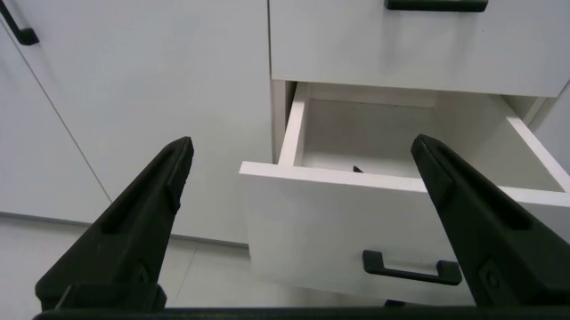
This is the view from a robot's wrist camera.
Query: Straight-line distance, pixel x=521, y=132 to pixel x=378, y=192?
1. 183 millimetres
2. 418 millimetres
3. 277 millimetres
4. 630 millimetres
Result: 3.
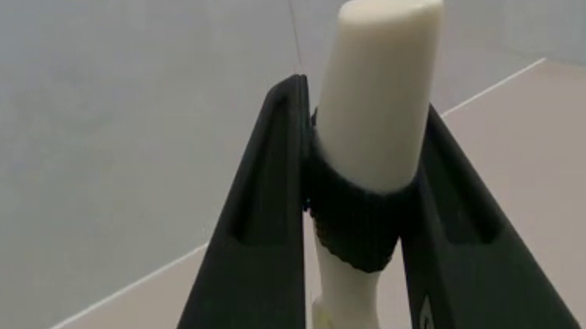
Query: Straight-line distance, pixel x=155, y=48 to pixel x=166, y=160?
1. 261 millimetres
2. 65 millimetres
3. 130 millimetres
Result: 3.
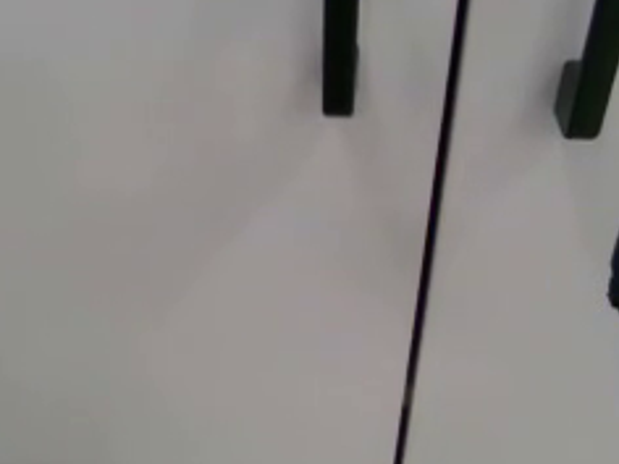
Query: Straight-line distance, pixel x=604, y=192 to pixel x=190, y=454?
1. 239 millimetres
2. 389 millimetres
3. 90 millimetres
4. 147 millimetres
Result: 1.
